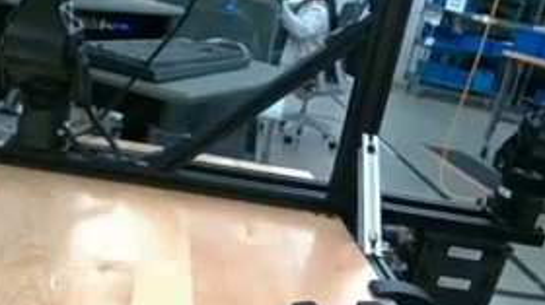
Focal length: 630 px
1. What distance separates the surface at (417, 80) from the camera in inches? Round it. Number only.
201
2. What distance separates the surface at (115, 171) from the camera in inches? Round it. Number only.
28
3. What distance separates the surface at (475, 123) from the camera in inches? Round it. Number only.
196
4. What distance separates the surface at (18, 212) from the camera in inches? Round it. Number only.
23
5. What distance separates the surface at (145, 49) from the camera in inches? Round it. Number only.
43
